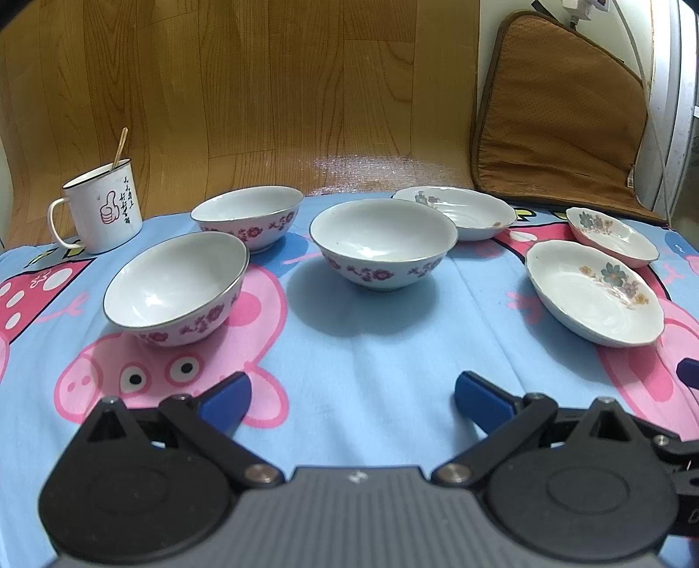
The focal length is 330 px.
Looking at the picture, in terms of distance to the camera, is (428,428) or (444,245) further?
(444,245)

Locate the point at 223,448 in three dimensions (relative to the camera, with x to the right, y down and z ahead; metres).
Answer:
(-0.032, 0.035, 0.067)

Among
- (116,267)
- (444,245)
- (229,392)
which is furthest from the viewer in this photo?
(116,267)

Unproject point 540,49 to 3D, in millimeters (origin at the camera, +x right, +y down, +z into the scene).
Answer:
(249, -344, 292)

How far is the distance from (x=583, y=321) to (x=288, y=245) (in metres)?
0.231

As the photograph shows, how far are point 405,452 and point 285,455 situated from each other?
0.166 feet

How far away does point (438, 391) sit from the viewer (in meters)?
0.149

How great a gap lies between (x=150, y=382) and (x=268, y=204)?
18.6cm

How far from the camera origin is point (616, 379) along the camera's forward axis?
0.144 m

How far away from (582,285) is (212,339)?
26.2 cm

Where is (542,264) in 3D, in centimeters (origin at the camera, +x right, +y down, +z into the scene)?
(13.5, -2.7, 21.1)

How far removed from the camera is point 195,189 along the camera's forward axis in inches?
14.09

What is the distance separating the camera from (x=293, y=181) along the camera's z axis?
0.376 meters

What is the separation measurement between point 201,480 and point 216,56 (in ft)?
1.409

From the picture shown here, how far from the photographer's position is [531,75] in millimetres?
319

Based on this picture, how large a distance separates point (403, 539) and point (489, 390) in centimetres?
8.3

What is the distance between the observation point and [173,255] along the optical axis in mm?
190

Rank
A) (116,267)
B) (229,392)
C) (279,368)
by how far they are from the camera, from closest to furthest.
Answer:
(229,392), (279,368), (116,267)

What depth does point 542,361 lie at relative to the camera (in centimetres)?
16.0

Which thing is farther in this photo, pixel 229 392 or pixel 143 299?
pixel 143 299

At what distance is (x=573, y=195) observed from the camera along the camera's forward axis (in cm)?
36.6

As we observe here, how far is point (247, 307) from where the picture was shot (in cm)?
19.7

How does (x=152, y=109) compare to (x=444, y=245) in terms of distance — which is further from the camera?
(x=152, y=109)
